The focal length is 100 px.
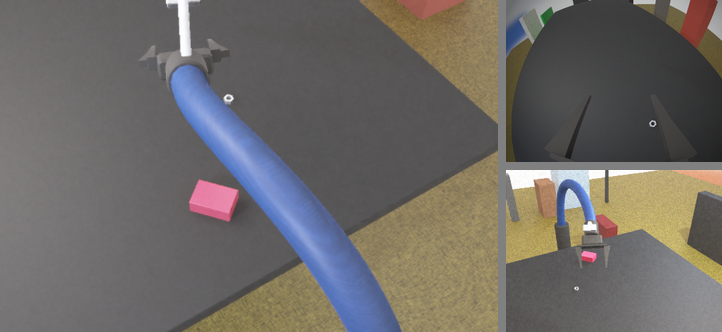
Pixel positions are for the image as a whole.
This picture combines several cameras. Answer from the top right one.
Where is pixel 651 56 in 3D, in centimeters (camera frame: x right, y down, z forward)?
(14.1, -9.1, 34.0)

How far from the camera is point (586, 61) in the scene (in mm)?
360

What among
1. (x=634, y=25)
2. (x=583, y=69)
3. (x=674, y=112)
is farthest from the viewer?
(x=634, y=25)

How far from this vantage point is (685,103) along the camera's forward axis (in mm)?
232

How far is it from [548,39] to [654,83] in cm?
68.4

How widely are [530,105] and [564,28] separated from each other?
1.772 feet

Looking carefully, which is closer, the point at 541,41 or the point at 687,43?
the point at 687,43

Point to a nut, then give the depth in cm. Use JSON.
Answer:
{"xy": [654, 123], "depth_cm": 21.6}

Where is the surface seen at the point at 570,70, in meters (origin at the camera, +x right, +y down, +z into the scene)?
(-0.168, -0.035, 0.344)

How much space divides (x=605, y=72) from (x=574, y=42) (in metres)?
0.27

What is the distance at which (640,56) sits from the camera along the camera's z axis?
346 millimetres

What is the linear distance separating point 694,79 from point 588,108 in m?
0.37

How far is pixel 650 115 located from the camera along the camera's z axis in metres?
0.23

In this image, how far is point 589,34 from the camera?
46.6cm

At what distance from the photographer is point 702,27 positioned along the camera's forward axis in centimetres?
88.6

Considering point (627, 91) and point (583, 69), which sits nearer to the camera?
point (627, 91)

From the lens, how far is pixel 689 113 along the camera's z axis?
214 mm

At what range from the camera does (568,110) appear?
26.5cm
